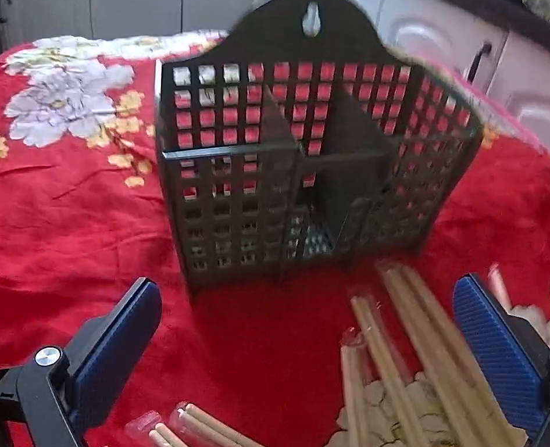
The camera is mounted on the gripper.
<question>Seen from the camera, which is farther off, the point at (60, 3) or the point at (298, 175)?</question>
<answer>point at (60, 3)</answer>
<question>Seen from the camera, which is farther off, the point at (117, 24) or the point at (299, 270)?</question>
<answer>point at (117, 24)</answer>
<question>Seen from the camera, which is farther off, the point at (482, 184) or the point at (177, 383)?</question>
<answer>point at (482, 184)</answer>
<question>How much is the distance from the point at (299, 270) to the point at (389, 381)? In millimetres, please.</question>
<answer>91</answer>
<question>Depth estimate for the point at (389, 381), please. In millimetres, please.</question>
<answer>182</answer>
